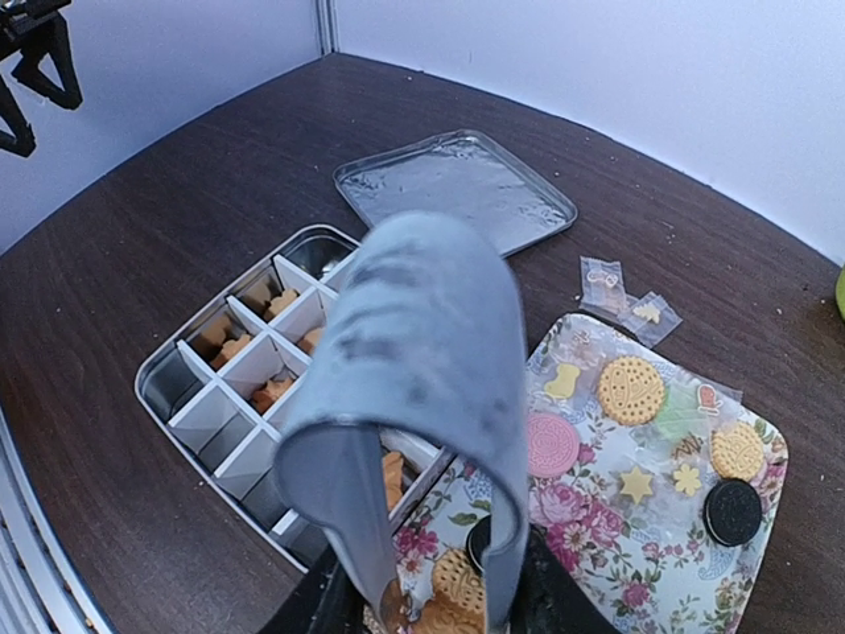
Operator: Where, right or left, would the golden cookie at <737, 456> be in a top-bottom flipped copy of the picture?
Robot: Right.
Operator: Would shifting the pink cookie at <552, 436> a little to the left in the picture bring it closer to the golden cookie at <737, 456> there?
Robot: No.
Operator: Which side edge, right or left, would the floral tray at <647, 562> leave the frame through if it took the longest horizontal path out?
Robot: Left.
